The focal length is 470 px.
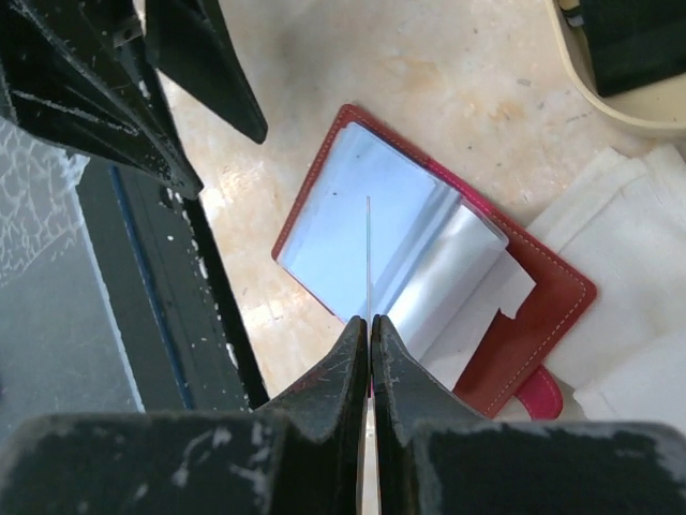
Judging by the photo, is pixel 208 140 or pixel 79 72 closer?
pixel 79 72

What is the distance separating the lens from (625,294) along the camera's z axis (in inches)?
6.87

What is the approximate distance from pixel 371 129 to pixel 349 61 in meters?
0.042

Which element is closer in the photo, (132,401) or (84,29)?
(84,29)

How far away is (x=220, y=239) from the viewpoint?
12.69 inches

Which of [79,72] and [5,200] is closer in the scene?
[79,72]

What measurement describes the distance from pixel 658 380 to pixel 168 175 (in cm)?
21.2

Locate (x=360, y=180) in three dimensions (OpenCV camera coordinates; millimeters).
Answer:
(10, -40, 241)

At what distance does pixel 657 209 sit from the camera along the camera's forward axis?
6.81 inches

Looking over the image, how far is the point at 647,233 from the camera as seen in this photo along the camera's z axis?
176mm

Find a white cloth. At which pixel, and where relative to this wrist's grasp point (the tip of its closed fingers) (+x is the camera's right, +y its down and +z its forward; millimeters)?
[658,247], offset (117, -26, 25)

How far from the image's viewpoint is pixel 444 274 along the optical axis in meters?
0.214

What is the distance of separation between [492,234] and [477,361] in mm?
58

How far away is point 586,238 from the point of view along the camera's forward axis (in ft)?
0.611

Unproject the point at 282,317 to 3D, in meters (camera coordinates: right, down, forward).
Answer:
(-0.037, 0.037, 0.297)

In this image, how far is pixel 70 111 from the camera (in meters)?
0.207

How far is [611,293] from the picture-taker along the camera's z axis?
0.177 m

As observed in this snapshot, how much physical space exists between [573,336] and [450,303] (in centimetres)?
5.6
